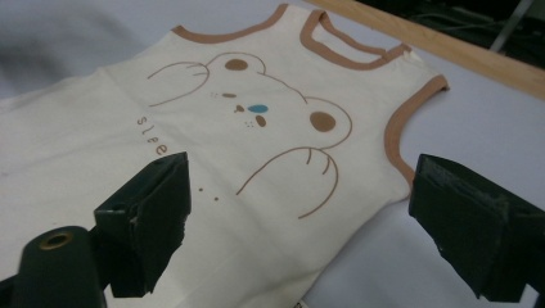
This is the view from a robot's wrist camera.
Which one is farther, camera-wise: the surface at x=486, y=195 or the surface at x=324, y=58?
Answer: The surface at x=324, y=58
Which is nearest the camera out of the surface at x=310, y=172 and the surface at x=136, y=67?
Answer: The surface at x=310, y=172
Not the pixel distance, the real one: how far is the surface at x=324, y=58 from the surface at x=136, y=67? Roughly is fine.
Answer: 188 mm
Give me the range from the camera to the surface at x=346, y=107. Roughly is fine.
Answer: 237 mm
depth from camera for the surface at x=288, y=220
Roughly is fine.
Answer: 169 mm
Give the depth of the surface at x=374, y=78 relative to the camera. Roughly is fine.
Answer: 262 mm
